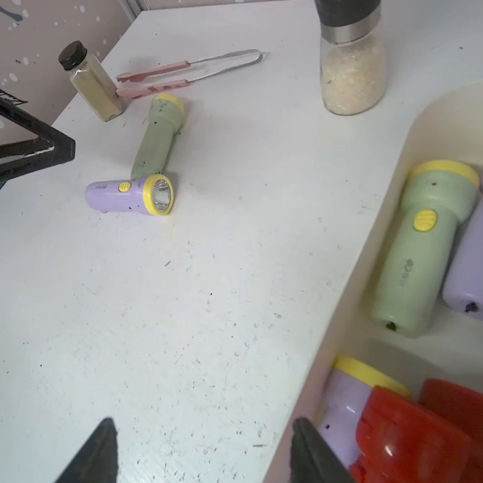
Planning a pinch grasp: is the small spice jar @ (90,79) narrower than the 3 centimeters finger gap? No.
